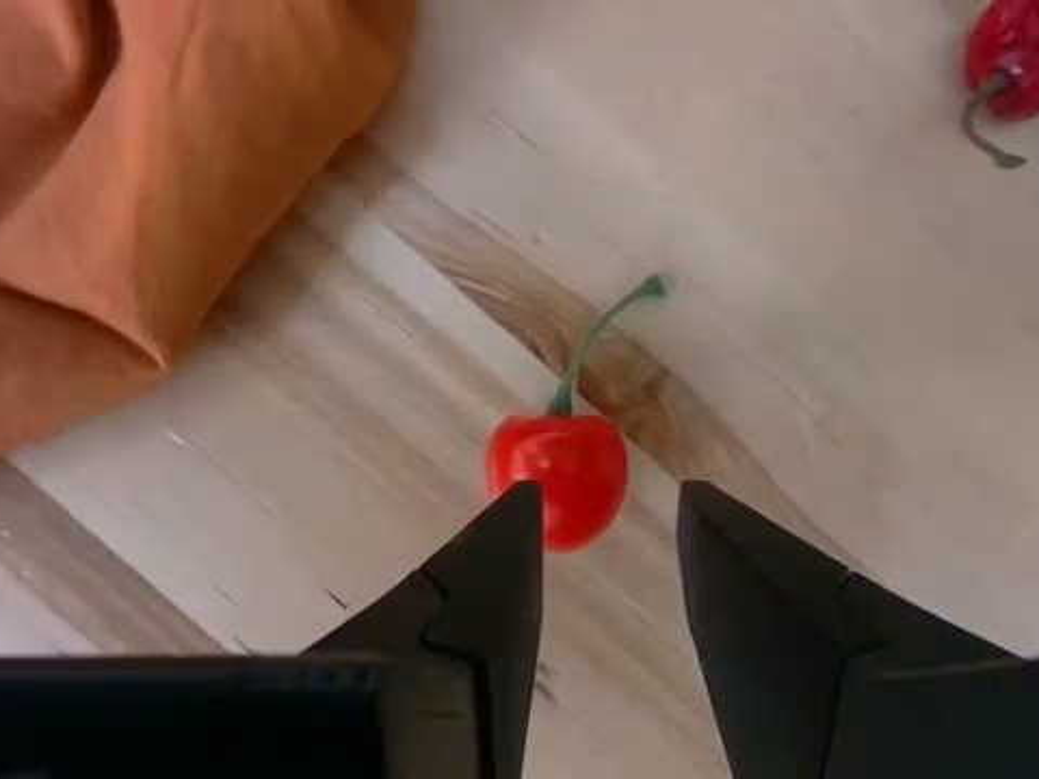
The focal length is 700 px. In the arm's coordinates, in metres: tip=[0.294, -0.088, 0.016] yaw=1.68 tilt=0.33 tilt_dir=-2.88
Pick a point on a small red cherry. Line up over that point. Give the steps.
Small red cherry: at (559, 472)
Spot straight below the gripper: (619, 495)
Error right in the picture ≈ -0.011 m
Error up in the picture ≈ 0.004 m
Picture right, in the arm's axes = (cos(yaw), sin(yaw)) = (cos(1.68), sin(1.68)) = (-0.109, 0.994)
Picture up, in the arm's axes = (-sin(yaw), cos(yaw)) = (-0.994, -0.109)
Move = error right · picture right + error up · picture up = -0.011 · (-0.109, 0.994) + 0.004 · (-0.994, -0.109) = (-0.003, -0.011) m
Goal = tip + move = (0.294, -0.088) + (-0.003, -0.011) = (0.291, -0.099) m
Length of the move = √((-0.003)² + (-0.011)²) = 0.011 m
Lined up already (within 0.02 m)? 0.011 < 0.02, so yes
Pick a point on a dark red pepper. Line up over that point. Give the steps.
Dark red pepper: at (1031, 55)
Spot straight below the gripper: (619, 495)
Error right in the picture ≈ 0.073 m
Error up in the picture ≈ 0.078 m
Picture right, in the arm's axes = (cos(yaw), sin(yaw)) = (cos(1.68), sin(1.68)) = (-0.109, 0.994)
Picture up, in the arm's axes = (-sin(yaw), cos(yaw)) = (-0.994, -0.109)
Move = error right · picture right + error up · picture up = 0.073 · (-0.109, 0.994) + 0.078 · (-0.994, -0.109) = (-0.085, 0.064) m
Goal = tip + move = (0.294, -0.088) + (-0.085, 0.064) = (0.209, -0.024) m
Length of the move = √((-0.085)² + 0.064²) = 0.106 m
Lined up already (within 0.02 m)? 0.106 ≥ 0.02, so no
